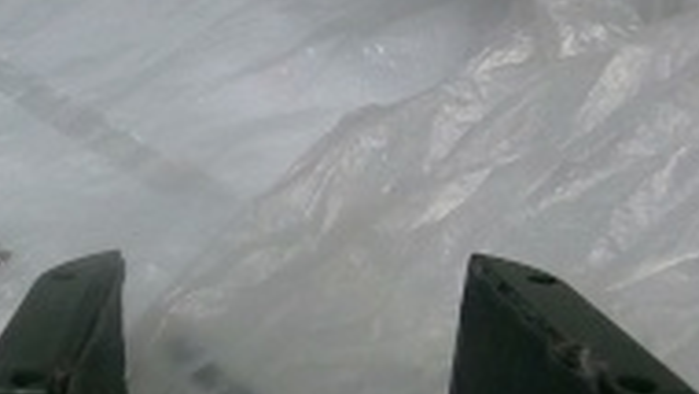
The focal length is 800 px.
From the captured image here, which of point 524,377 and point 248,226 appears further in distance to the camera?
point 248,226

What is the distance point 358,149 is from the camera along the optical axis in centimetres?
16.9

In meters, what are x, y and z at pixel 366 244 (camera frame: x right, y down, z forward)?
(0.003, 0.009, 0.154)

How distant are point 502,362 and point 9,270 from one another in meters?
0.106

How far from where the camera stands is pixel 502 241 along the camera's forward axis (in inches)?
6.20

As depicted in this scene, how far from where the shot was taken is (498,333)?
93 millimetres

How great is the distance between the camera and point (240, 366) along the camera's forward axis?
131 millimetres

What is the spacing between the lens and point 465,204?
161 millimetres

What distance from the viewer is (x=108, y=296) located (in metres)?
0.088

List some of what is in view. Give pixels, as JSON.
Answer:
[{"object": "plastic bag", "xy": [318, 119]}]

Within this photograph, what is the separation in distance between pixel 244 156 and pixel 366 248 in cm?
3.4

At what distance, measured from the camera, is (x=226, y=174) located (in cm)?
16.5

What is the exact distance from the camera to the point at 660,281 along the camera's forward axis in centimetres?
15.2

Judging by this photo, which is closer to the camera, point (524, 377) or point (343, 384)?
point (524, 377)

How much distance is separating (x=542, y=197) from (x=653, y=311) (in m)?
0.029

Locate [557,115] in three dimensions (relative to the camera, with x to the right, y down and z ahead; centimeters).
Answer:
(4.1, -1.6, 17.5)

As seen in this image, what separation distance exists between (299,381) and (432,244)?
4.0 cm
